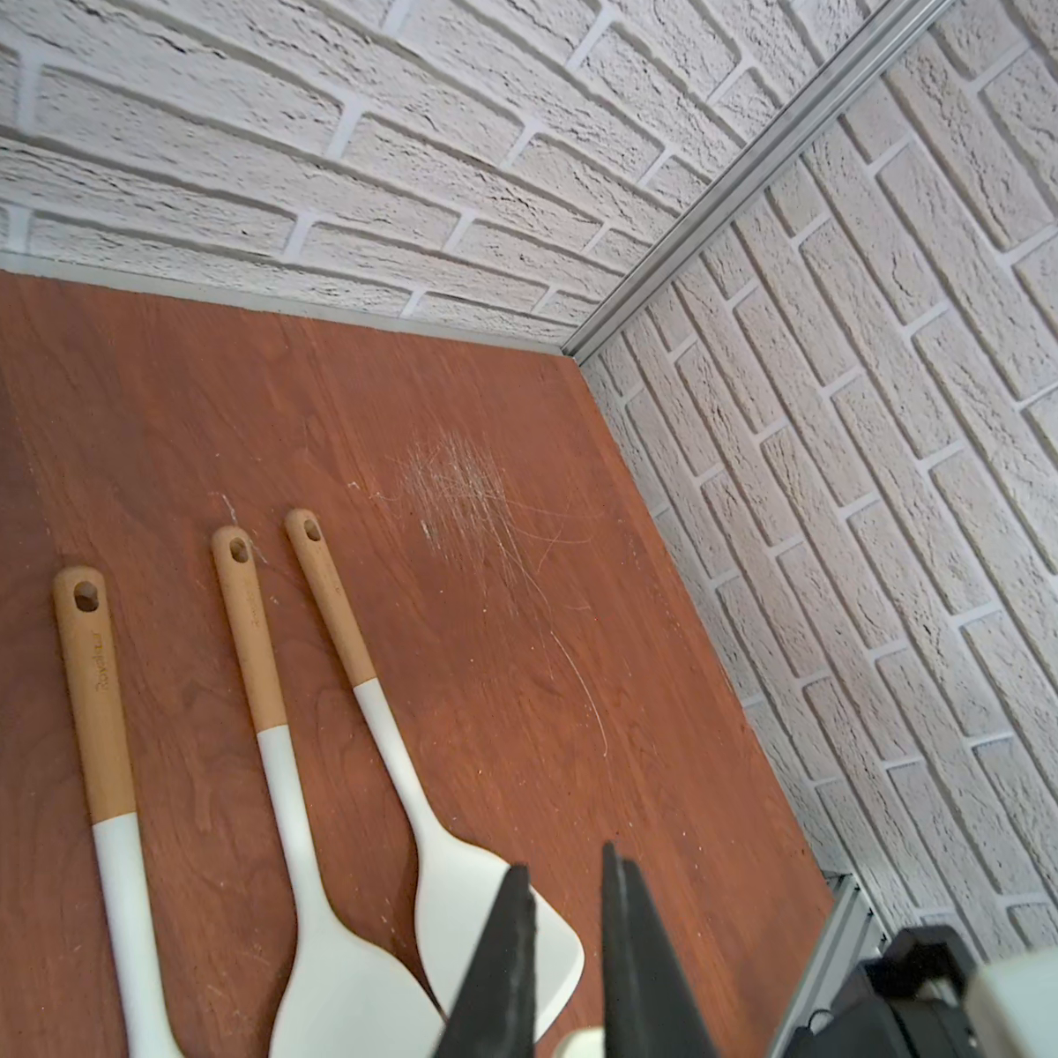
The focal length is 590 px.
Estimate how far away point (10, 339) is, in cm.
35.0
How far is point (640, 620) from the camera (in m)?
0.65
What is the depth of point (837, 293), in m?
0.64
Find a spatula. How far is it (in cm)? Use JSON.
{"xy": [460, 872], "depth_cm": 39.0}
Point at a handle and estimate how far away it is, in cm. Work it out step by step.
Location: (78, 585)
Edges: (76, 567), (116, 816)
Size in pixels = √((116 - 76)² + (816 - 567)²) = 252 px
Actual size ≈ 12.2 cm
Depth = focal length · actual size / size in pixels = 590 · 12.2 / 252 = 28.6 cm
